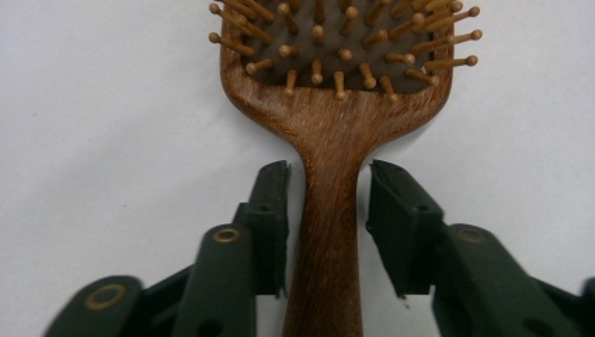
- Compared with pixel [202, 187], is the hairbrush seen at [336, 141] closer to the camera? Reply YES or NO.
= YES
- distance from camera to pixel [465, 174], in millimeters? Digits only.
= 117
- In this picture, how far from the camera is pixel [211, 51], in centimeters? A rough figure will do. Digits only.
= 12
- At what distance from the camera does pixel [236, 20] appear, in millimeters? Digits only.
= 87
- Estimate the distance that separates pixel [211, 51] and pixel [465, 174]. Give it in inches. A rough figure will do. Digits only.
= 4
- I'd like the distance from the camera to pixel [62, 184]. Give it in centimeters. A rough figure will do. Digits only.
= 11
